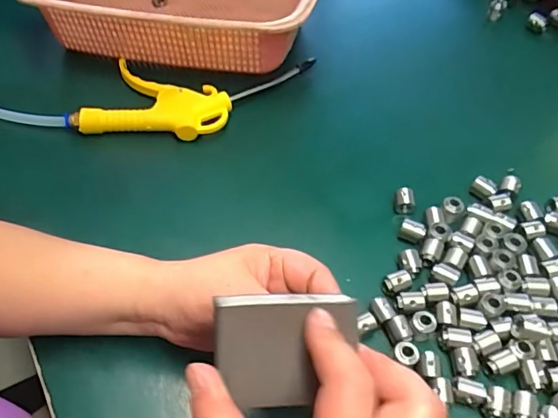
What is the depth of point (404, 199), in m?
0.407
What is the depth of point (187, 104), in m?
0.479
